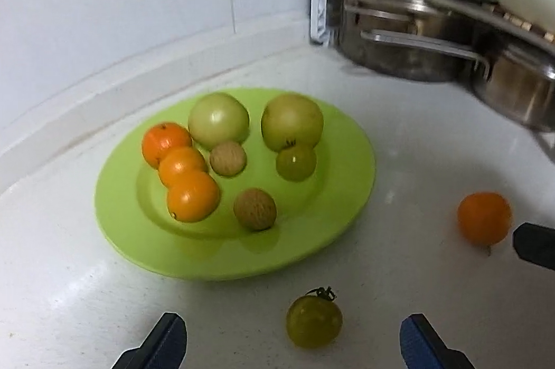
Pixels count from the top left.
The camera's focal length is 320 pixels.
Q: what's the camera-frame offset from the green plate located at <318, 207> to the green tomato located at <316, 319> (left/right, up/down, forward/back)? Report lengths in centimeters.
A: left 0.6 centimetres, down 5.9 centimetres, back 6.0 centimetres
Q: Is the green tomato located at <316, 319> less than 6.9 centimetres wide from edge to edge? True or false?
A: true
